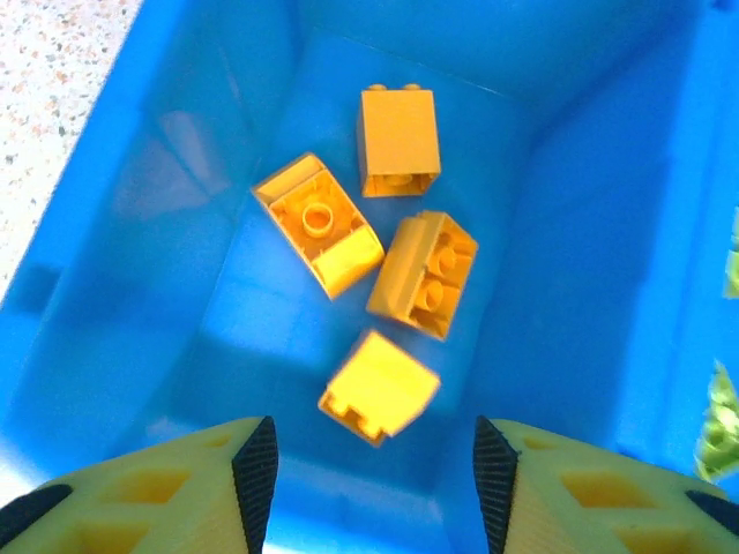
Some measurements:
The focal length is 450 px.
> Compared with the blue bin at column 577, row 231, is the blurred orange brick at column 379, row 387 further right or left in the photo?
left
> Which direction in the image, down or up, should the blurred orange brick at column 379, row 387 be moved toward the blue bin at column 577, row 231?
up
